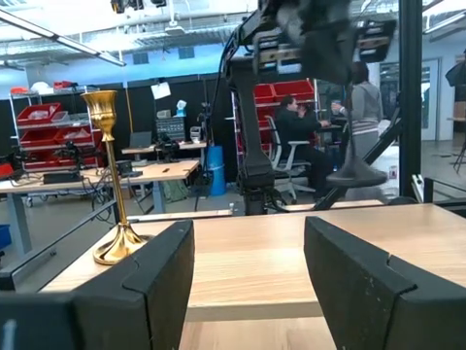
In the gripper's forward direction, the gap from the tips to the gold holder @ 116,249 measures 0.168 m.
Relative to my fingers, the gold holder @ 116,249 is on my left.
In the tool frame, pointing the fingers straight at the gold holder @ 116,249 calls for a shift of 0.116 m left and 0.115 m down.
